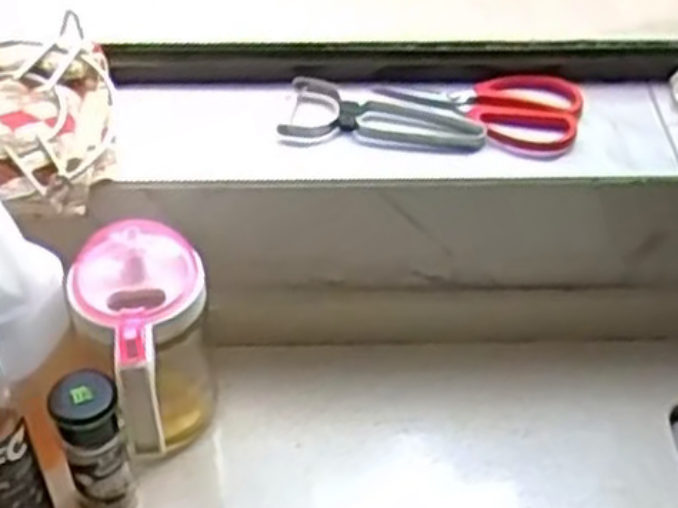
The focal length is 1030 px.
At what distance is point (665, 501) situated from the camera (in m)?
0.678

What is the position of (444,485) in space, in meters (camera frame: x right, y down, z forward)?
(0.069, 0.152, 0.682)

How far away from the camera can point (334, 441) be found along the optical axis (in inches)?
28.00

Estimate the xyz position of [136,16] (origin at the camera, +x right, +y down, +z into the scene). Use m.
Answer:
(-0.185, -0.217, 0.941)

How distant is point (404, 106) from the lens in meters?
0.735

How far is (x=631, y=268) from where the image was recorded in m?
0.762

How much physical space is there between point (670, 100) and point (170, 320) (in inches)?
15.72

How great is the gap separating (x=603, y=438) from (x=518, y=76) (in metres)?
0.265

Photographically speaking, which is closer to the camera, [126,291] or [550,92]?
[126,291]

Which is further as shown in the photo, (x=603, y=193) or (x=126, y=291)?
(x=603, y=193)

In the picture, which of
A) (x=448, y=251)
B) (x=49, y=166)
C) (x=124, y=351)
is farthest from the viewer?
(x=448, y=251)

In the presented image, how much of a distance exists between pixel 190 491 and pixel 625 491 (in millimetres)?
284

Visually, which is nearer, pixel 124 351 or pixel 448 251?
pixel 124 351

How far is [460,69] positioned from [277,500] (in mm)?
335

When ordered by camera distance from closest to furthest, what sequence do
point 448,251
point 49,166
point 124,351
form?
1. point 124,351
2. point 49,166
3. point 448,251

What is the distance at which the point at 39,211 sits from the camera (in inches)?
26.39

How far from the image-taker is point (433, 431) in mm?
719

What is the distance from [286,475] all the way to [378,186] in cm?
20.4

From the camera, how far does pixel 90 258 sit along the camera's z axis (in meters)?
0.626

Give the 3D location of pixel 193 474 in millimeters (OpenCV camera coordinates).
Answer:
(-97, 147, 692)

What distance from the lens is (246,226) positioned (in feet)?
2.361

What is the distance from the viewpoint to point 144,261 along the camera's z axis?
2.116 feet

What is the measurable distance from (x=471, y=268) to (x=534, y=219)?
0.195 ft
